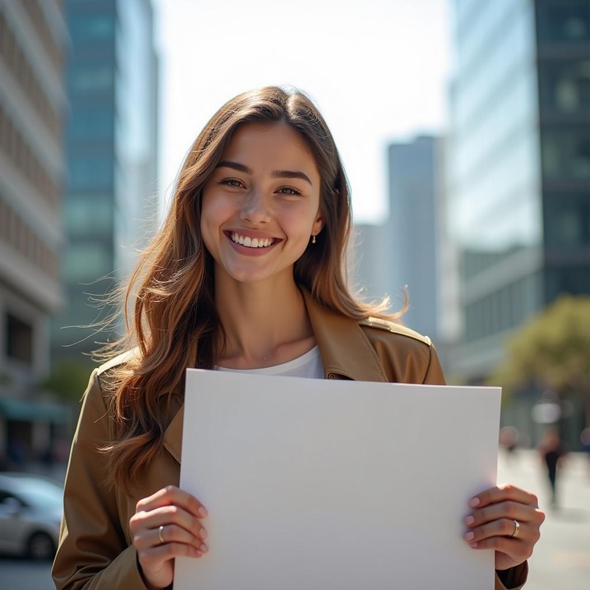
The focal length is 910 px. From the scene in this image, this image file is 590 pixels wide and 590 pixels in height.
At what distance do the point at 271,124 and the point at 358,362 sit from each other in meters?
0.69

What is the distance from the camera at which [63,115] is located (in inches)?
1820

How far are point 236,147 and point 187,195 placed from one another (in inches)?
8.6

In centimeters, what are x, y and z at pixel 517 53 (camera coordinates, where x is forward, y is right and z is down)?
(6050, 1473, -1599)

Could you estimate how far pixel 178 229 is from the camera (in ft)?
8.82

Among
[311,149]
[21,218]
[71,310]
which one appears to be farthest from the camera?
[71,310]

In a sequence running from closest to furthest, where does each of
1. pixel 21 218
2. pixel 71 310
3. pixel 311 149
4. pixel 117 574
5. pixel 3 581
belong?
pixel 117 574, pixel 311 149, pixel 3 581, pixel 21 218, pixel 71 310

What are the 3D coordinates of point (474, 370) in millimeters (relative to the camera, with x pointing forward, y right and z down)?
(72375, 14236, 5964)

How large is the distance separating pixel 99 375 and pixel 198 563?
0.68 metres

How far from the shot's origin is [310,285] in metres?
2.78

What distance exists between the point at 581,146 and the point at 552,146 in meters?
1.85

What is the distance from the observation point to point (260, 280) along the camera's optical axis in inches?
100

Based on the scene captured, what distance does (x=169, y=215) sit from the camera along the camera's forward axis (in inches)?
108

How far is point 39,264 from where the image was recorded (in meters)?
40.3

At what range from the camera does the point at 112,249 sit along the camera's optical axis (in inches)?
2842

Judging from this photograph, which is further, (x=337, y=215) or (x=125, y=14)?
(x=125, y=14)

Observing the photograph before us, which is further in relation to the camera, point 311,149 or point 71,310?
point 71,310

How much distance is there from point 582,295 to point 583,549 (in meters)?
45.3

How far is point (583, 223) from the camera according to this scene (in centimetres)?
5666

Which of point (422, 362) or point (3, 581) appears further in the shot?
point (3, 581)

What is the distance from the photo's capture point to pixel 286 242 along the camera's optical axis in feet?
8.07

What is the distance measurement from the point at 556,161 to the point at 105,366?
57.6 meters

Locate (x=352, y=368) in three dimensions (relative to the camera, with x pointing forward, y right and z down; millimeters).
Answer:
(2465, 155, 198)
